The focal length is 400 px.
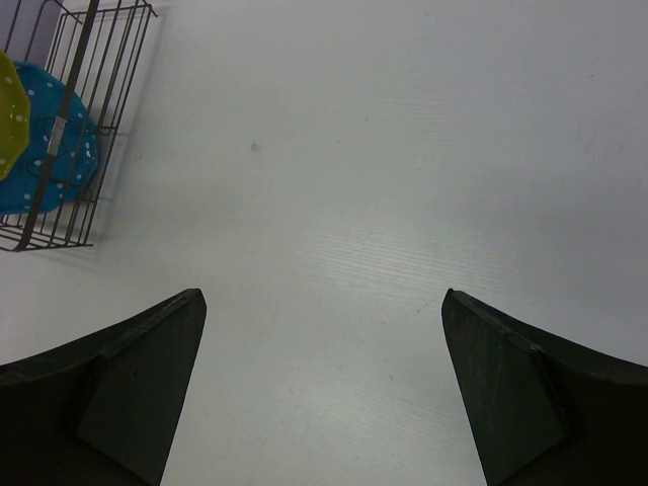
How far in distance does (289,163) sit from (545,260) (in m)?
0.280

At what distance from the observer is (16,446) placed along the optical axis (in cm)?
6.2

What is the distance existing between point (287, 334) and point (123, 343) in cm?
34.3

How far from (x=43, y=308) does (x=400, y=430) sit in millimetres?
542

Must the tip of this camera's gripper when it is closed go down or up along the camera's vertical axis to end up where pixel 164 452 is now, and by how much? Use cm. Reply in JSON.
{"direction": "down", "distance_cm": 4.0}

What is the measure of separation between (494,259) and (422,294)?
0.072 metres

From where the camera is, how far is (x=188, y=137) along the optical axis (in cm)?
53.0

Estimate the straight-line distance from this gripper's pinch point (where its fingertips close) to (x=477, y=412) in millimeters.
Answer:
64

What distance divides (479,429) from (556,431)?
44 millimetres

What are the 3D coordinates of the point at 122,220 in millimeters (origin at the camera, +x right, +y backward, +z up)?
(-277, -553, 29)

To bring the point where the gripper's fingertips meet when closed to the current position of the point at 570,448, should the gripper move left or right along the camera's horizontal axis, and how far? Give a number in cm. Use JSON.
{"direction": "right", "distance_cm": 4.5}

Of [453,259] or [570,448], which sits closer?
[570,448]

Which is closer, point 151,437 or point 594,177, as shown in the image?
point 151,437

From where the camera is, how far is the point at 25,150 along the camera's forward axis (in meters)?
0.512

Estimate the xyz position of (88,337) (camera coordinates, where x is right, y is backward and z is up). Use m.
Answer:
(-0.057, -0.097, -0.024)

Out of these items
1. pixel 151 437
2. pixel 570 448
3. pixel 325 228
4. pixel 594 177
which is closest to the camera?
pixel 570 448

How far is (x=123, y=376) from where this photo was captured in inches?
3.60

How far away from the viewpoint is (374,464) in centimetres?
36.9

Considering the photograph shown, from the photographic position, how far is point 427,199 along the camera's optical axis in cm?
39.1

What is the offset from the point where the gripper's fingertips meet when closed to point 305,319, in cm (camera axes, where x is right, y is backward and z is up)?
(-1.6, -27.2, -6.1)

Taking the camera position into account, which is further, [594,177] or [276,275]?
[276,275]

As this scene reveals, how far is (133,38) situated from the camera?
606mm

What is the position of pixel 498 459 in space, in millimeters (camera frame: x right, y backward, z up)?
(45, -100, -55)

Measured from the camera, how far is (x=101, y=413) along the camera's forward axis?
0.083 metres

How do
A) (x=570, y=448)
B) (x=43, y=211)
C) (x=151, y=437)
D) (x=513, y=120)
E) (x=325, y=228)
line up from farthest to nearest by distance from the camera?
1. (x=43, y=211)
2. (x=325, y=228)
3. (x=513, y=120)
4. (x=151, y=437)
5. (x=570, y=448)

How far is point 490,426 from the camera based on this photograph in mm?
105

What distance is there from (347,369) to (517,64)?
0.338 m
